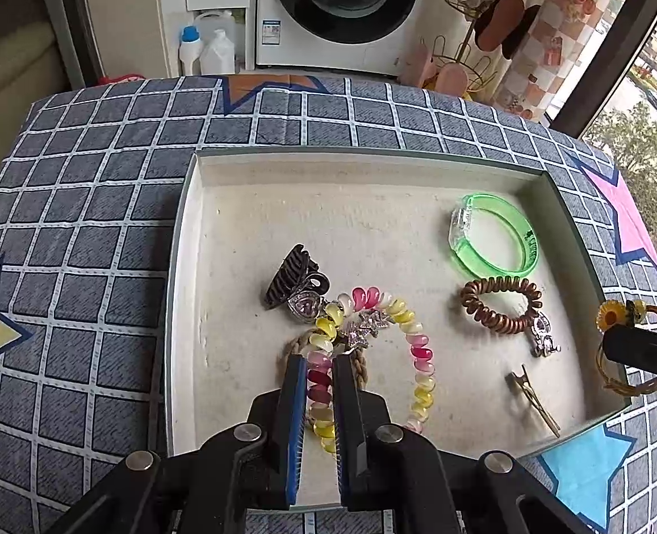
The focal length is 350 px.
Input: closer one? the metal clip at (534, 397) / the spot at pixel (396, 38)
Output: The metal clip at (534, 397)
Input: Tell me the distance from the viewpoint to the white tray at (214, 226). Round it.
Output: Approximately 22 cm
Input: distance the white tray at (214, 226) and the metal clip at (534, 397)
Round it.
Output: Approximately 24 cm
Input: depth from camera for the spot at pixel (293, 384)
Round it.
Output: Approximately 10 cm
